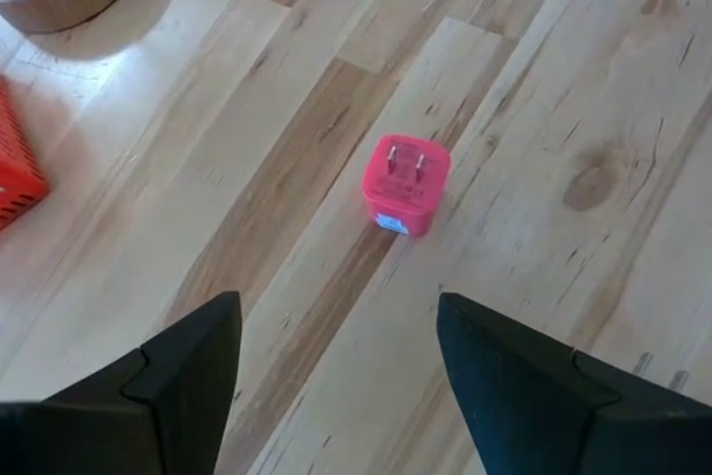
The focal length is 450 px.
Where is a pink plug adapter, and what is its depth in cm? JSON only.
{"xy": [405, 186], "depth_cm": 19.3}
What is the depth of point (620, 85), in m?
0.220
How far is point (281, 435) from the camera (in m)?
0.216
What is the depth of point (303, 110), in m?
0.259
